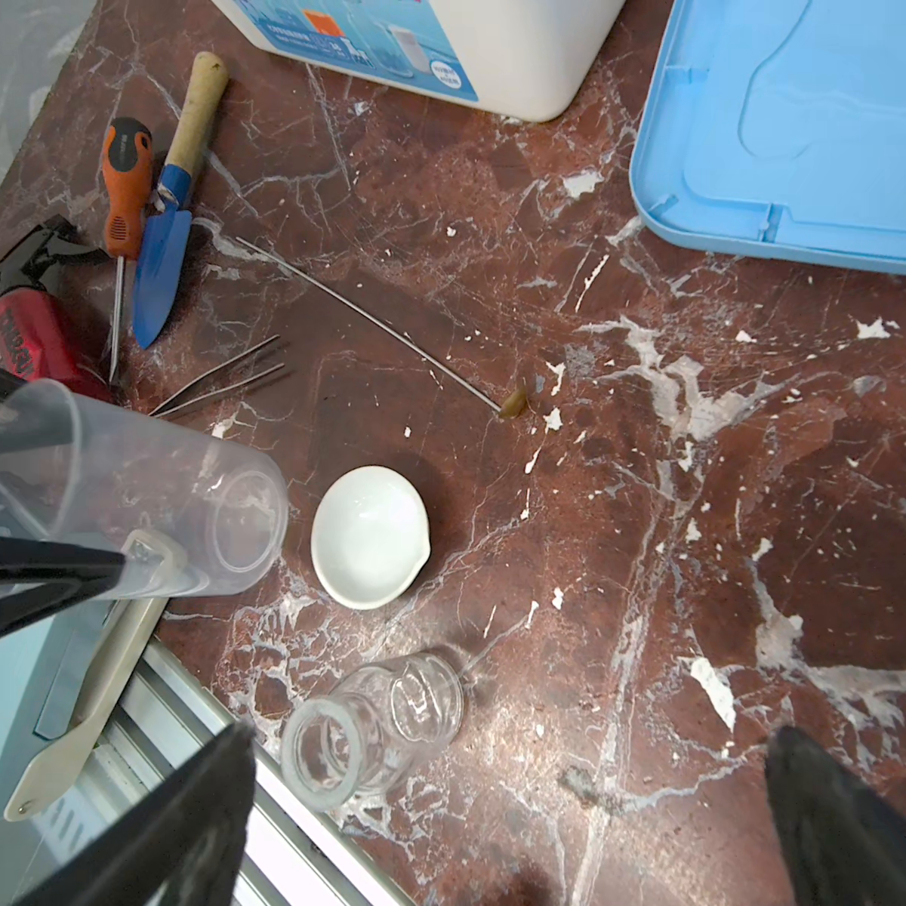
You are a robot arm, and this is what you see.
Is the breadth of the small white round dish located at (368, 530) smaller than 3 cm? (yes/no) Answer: No.
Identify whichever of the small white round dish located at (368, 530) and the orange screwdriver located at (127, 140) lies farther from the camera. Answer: orange screwdriver
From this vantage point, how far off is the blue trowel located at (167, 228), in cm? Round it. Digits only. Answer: 37
